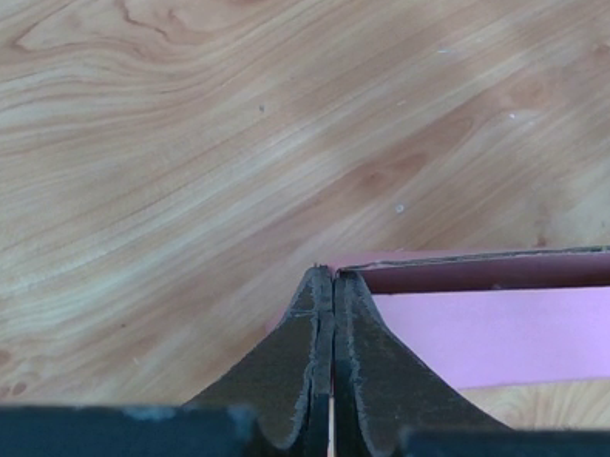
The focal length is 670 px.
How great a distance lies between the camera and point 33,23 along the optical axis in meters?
0.24

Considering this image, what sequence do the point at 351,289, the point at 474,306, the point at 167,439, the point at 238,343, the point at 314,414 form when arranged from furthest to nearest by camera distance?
the point at 238,343 > the point at 474,306 > the point at 351,289 > the point at 314,414 > the point at 167,439

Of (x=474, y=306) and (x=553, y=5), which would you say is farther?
(x=553, y=5)

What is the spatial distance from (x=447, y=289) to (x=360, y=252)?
85 millimetres

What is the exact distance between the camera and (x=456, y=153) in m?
0.27

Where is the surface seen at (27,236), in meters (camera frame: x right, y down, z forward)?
(-0.091, 0.003, 0.224)

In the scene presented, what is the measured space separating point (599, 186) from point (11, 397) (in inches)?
9.31

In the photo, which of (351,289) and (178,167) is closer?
(351,289)

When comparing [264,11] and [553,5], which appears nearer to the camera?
[264,11]

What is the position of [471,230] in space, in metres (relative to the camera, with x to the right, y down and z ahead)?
(0.065, 0.001, 0.259)

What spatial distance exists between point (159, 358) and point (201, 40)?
12.0 cm

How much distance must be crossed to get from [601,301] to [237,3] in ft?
0.59

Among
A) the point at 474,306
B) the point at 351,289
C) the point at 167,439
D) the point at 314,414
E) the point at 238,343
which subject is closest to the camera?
the point at 167,439

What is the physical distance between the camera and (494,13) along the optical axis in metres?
0.29

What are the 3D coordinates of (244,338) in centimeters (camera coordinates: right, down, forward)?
(-2.0, 3.7, 23.0)

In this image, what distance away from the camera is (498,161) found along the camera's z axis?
0.27 meters

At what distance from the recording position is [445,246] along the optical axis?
0.25m

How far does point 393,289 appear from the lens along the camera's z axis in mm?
160

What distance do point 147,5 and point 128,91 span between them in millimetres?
37

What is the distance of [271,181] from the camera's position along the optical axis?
0.25 m

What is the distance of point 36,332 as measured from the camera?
8.52 inches

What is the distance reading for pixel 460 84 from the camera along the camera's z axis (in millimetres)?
277

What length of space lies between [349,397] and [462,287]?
89mm
